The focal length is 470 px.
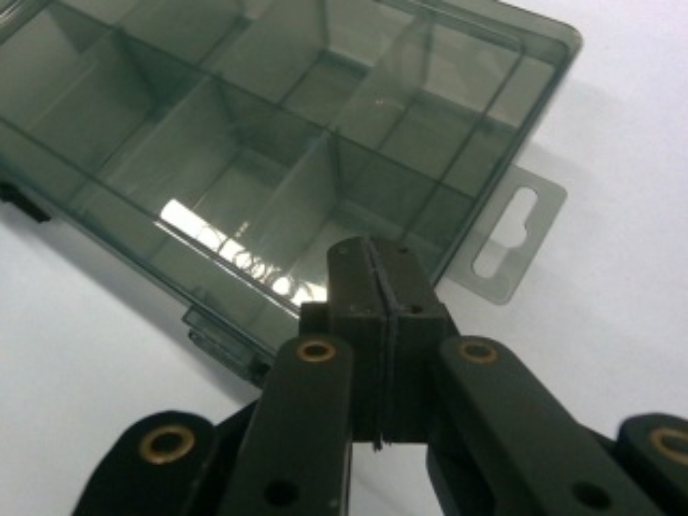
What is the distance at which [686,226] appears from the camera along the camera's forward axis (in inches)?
6.65

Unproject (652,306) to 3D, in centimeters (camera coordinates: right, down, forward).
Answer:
(10.2, 1.6, 15.8)

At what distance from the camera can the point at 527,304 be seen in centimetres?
16.1

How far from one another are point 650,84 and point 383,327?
0.600 feet

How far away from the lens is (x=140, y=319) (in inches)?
6.49

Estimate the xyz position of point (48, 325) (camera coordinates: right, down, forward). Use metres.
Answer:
(-0.109, 0.025, 0.166)

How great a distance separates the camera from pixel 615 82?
19.5 cm

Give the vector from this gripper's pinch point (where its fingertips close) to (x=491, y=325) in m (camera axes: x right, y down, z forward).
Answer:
(0.045, 0.014, 0.046)

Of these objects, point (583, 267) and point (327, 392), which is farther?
point (583, 267)

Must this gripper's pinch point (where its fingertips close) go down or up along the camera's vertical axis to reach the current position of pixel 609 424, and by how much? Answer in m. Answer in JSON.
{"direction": "down", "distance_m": 0.042}

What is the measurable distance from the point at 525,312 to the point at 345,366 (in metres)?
0.109

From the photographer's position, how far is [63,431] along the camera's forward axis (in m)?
0.151

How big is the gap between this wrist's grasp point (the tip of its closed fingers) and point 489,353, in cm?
4.3

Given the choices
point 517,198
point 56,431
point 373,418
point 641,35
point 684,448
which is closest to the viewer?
point 684,448

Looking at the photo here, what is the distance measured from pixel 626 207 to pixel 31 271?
22.5cm

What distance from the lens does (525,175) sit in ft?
0.591

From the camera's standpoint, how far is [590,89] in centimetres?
19.5

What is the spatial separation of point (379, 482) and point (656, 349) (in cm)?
9.8

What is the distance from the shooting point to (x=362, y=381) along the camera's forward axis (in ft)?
0.260

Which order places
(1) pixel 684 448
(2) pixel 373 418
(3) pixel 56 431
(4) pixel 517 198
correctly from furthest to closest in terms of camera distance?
(4) pixel 517 198
(3) pixel 56 431
(2) pixel 373 418
(1) pixel 684 448

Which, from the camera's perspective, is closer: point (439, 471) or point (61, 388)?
point (439, 471)

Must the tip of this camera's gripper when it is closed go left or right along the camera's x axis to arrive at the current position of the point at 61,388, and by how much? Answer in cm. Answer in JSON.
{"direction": "left", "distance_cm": 10.2}

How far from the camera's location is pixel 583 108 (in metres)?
0.191

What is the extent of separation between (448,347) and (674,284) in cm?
12.7

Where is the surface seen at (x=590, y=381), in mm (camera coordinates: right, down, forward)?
(77, 39, 150)

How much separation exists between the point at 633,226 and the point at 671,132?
0.047 m
